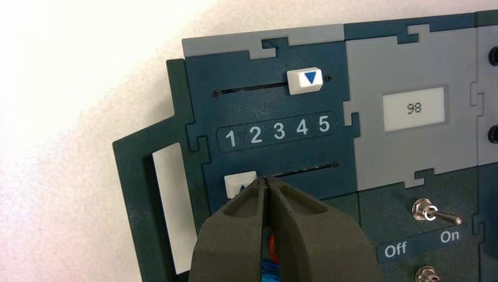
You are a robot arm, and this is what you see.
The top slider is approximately 1.9 cm in width.
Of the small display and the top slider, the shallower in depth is the top slider.
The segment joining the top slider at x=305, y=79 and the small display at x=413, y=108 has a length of 8.8 cm.
